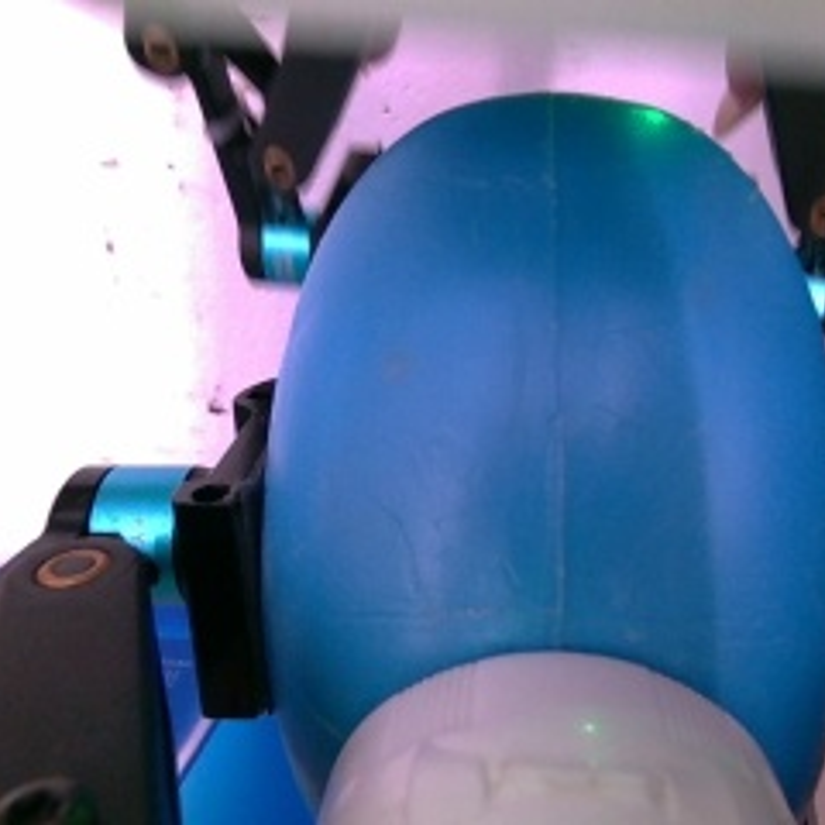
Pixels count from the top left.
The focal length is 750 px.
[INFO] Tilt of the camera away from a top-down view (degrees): 21
